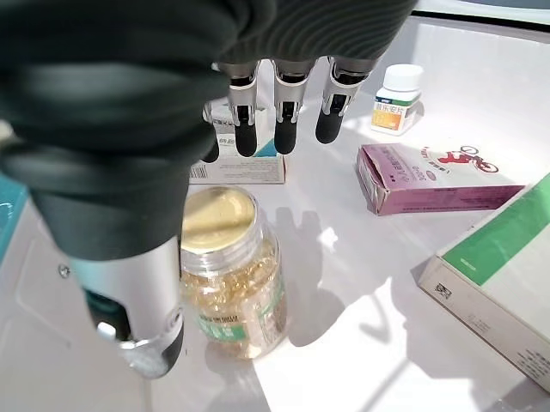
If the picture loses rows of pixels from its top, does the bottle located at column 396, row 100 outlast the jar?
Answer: No
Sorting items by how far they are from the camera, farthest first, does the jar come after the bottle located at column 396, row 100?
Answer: Yes
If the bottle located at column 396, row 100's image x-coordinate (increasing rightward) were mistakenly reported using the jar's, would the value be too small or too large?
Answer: Too small
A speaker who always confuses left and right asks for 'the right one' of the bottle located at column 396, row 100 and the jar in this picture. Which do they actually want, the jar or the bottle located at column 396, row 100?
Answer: The jar
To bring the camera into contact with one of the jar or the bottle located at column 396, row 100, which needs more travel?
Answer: The bottle
